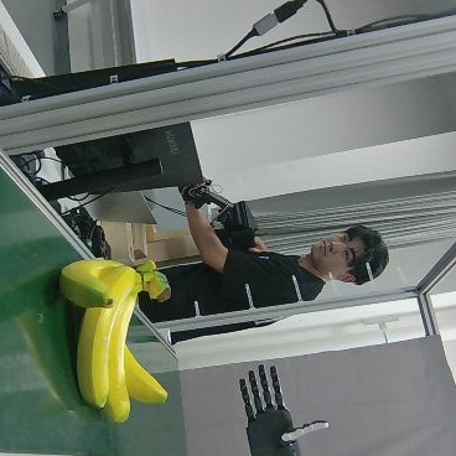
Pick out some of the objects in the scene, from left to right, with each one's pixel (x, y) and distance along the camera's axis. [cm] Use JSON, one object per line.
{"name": "yellow banana bunch", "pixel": [108, 373], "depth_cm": 69.3}
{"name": "black computer monitor", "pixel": [166, 156], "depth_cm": 137.9}

